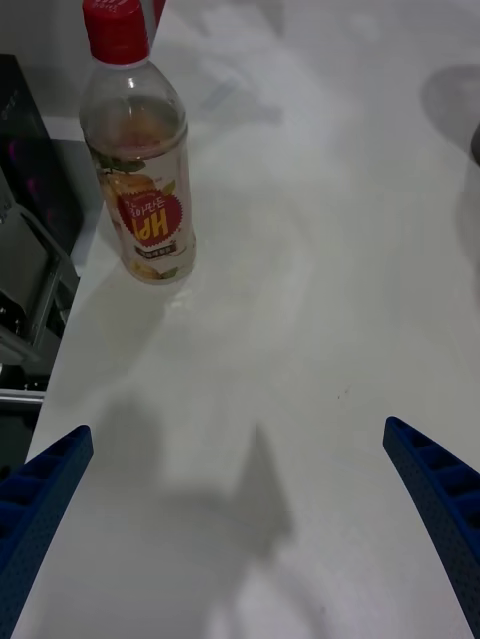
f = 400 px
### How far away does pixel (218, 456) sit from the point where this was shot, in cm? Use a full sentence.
Looking through the camera, pixel (218, 456) is about 29.1 centimeters away.

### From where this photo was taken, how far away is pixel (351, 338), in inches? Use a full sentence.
The range from the camera to pixel (351, 338) is 13.7 inches.

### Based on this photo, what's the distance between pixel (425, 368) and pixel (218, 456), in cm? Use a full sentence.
The estimated distance from pixel (218, 456) to pixel (425, 368) is 19.2 centimeters.

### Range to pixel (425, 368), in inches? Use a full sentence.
Looking through the camera, pixel (425, 368) is about 13.3 inches away.

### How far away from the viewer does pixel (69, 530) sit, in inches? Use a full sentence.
The z-distance from the camera to pixel (69, 530) is 10.1 inches.

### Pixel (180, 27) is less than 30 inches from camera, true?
Yes.

